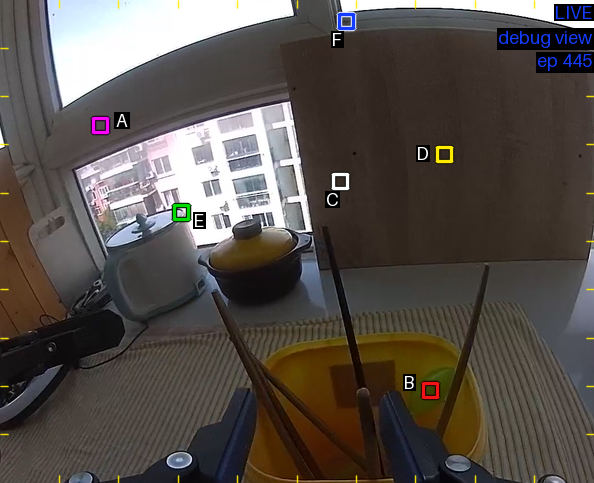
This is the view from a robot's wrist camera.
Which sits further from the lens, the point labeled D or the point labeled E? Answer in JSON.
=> {"answer": "point labeled E"}
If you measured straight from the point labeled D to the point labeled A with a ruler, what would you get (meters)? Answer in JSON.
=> {"answer_m": 0.678}
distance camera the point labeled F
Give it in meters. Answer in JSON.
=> {"answer_m": 0.513}
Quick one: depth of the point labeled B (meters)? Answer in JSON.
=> {"answer_m": 0.202}
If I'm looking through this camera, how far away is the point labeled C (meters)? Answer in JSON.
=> {"answer_m": 0.561}
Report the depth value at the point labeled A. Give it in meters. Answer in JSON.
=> {"answer_m": 0.622}
